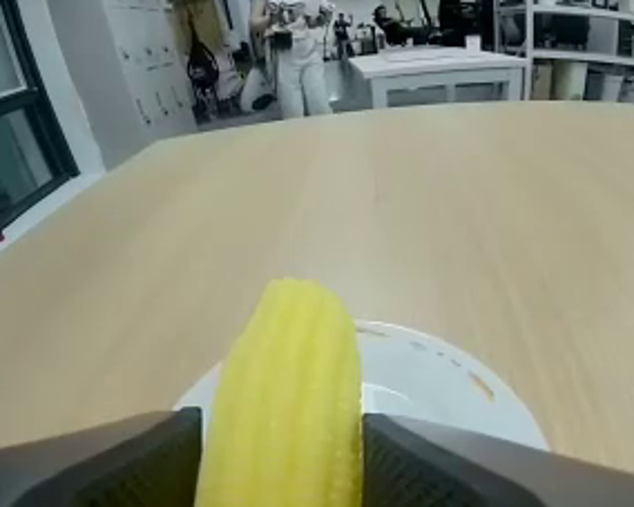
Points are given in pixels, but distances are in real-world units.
From the spot at (166, 186) to the spot at (195, 278) it is 24.1 cm.
The distance between the lens and the spot at (525, 211) is 26.8 cm.
The spot at (586, 246) and the spot at (425, 170) are 18.0 cm apart.
Of the spot at (195, 278) and the spot at (425, 170), the one with the larger depth is the spot at (425, 170).
The picture puts the spot at (586, 246) at a depth of 22.0 cm.
